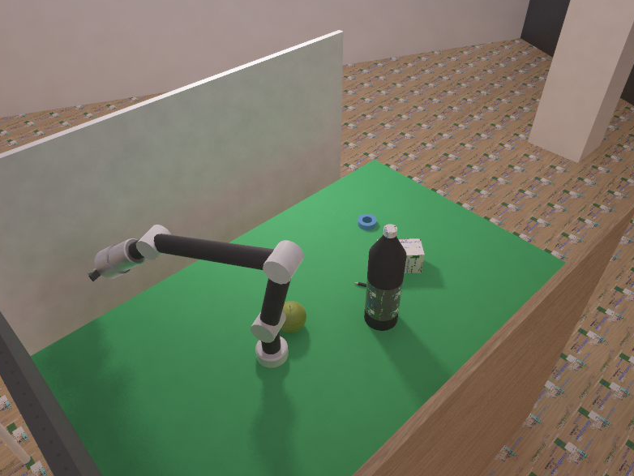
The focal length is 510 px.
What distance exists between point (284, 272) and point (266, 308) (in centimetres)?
15.7

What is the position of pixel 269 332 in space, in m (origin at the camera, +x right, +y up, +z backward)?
(-0.106, -0.213, -1.140)

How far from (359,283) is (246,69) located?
723 millimetres

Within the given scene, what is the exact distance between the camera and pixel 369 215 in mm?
1630

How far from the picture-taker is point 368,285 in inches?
48.81

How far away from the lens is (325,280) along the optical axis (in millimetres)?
1448

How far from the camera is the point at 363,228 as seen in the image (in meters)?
1.60

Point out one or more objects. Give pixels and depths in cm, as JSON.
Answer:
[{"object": "bottle", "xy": [384, 280], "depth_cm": 118.8}]

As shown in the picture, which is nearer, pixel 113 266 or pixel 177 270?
pixel 113 266

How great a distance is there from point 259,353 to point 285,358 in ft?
0.22

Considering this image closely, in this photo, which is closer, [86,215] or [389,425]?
[389,425]

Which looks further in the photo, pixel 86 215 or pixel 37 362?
pixel 86 215

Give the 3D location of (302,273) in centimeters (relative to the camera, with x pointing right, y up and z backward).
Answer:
(-4.1, -10.3, -146.8)

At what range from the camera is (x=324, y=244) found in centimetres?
155.9

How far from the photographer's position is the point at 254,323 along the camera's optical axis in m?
1.15

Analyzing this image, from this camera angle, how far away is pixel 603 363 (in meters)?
2.12

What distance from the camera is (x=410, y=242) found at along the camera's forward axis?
1.45 metres

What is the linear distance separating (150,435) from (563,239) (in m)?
2.34
